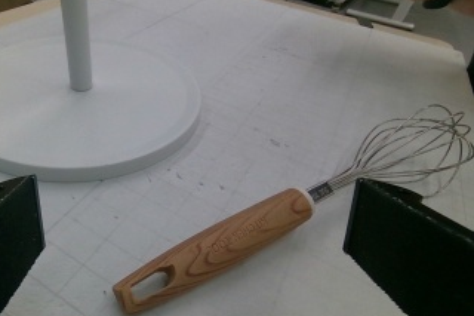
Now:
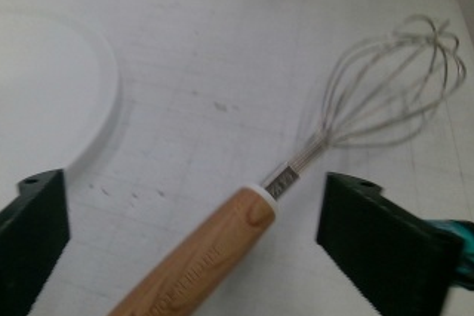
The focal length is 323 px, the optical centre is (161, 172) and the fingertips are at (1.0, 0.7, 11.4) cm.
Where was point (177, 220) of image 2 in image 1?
[232, 206]
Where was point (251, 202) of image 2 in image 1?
[295, 197]
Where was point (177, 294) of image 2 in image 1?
[233, 240]
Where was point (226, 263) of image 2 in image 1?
[272, 231]
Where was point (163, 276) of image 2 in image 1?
[224, 227]
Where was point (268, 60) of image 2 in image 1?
[317, 118]
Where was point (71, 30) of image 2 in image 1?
[169, 67]
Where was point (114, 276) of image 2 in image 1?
[179, 230]
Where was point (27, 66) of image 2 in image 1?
[134, 81]
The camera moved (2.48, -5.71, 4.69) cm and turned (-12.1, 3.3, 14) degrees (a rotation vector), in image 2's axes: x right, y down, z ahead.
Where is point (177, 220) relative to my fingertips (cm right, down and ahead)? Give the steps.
Same point in image 1: (232, 206)
Lens distortion: small
Without the rotation = (232, 206) rotated by (12.1, -3.3, -14) degrees = (211, 122)
Disparity in y = 122 − 220 = -98 px
Pixels from centre = 122 − 172 = -50 px
Depth = (focal length × move down − pixels from centre × move ahead) ÷ disparity = (323 × (-5.71) − (-50) × 4.69) ÷ (-98) = (-1844.33 − (-234.5)) ÷ (-98) = -1609.83 ÷ (-98) = 16.4 cm
Right of the camera = (x − centre x) × depth ÷ focal length = (177 − 161) × 16.4 ÷ 323 = 0.8 cm
Down from the camera = (y − centre y) × depth ÷ focal length = (220 − 172) × 16.4 ÷ 323 = 2.4 cm
Offset = (right, down, depth) − fingertips = (0.8, 2.4, 16.4) − (1.0, 0.7, 11.4) = (-0.2, 1.7, 5.0) cm
Between the fingers? no
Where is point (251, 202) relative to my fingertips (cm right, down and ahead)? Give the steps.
Same point in image 1: (295, 197)
Lens distortion: small
Without the rotation = (295, 197) rotated by (12.1, -3.3, -14) degrees = (270, 98)
Disparity in y = 98 − 202 = -104 px
Pixels from centre = 98 − 172 = -74 px
Depth = (focal length × move down − pixels from centre × move ahead) ÷ disparity = (323 × (-5.71) − (-74) × 4.69) ÷ (-104) = (-1844.33 − (-347.06)) ÷ (-104) = -1497.27 ÷ (-104) = 14.4 cm
Right of the camera = (x − centre x) × depth ÷ focal length = (251 − 161) × 14.4 ÷ 323 = 4.0 cm
Down from the camera = (y − centre y) × depth ÷ focal length = (202 − 172) × 14.4 ÷ 323 = 1.3 cm
Offset = (right, down, depth) − fingertips = (4.0, 1.3, 14.4) − (1.0, 0.7, 11.4) = (3.0, 0.6, 3.0) cm
Between the fingers? no
